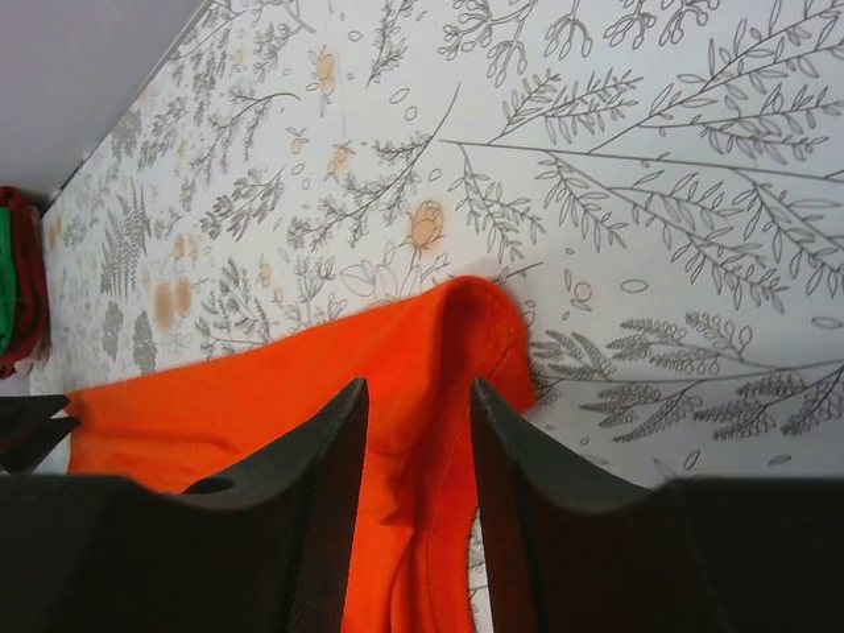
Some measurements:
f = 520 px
(1) How much farther forward along the approach axis is the floral cloth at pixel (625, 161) than the fingertips?
Solution: 5.5 centimeters
(2) left or right to line up w/ the floral cloth?
Solution: Right
